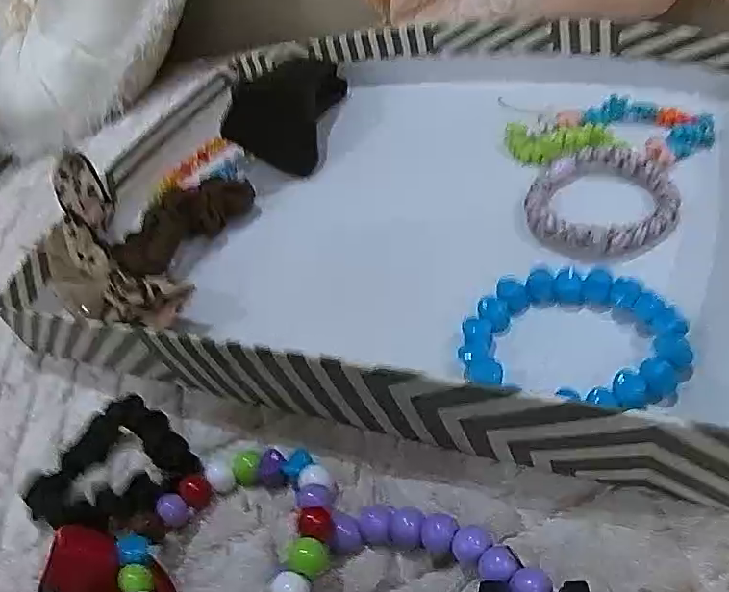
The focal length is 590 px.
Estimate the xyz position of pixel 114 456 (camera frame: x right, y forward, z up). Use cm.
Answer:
(-9.5, 20.2, -5.2)

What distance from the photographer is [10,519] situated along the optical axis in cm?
20.4

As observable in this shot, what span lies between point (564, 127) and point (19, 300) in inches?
10.95

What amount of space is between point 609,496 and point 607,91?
0.22 m

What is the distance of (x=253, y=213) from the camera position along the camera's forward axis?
281mm

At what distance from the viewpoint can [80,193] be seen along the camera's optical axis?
273 millimetres

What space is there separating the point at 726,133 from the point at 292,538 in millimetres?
239

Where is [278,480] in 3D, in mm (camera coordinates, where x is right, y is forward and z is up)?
(-26, 164, -51)

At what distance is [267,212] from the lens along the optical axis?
27.6 centimetres

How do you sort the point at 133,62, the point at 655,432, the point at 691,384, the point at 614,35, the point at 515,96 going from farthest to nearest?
the point at 133,62
the point at 515,96
the point at 614,35
the point at 691,384
the point at 655,432

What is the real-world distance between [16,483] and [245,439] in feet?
0.40

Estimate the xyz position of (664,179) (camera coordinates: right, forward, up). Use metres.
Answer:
(0.107, 0.200, 0.049)

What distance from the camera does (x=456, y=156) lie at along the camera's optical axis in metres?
0.26

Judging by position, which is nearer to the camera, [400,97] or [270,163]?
[270,163]

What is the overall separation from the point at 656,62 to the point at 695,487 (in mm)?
227

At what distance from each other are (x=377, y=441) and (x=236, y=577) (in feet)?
0.18

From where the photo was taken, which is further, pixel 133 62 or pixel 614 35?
pixel 133 62

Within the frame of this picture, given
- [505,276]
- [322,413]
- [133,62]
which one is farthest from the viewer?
[133,62]

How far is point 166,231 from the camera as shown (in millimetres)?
261

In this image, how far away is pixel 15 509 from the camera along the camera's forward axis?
8.11 inches

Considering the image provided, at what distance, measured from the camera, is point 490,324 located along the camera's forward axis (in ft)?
0.57

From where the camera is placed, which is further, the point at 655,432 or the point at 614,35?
the point at 614,35

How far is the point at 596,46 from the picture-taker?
269 millimetres
